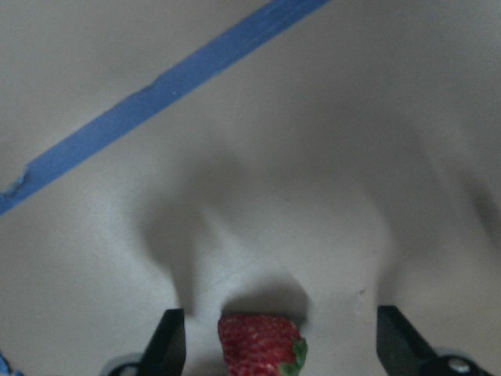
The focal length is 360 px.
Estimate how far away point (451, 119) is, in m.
0.129
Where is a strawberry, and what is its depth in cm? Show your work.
Pixel: (263, 345)
Edge pixels: (221, 344), (306, 344)
Size in the image = 306 - 221 = 85 px
Actual size ≈ 3.3 cm
Depth = focal length * actual size / size in the image = 360 * 3.3 / 85 = 14.0 cm
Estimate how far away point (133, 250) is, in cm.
14.3
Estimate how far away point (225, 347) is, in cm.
14.0
